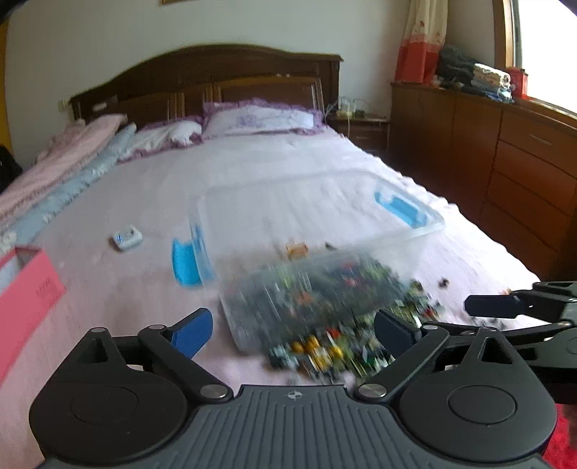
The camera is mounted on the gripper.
Where along the depth axis is the tub at 415,235, counting from the camera? [metres] Reply in plain English.
It's roughly 0.27 m from the lens.
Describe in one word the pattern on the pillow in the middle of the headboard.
Floral
From the camera, how far is point 98,64? [metres] Reply in plain English.
About 1.27 m from the camera.
whether point 258,111 is farther from the viewer than point 453,258
yes
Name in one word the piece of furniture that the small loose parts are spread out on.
Bed
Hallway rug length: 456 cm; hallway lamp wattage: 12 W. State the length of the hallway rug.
The hallway rug is 456 cm long.
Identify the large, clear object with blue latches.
A plastic storage container
Could you estimate how far point 426,274 is from the camera? [metres] Reply in plain English.
About 0.41 m.
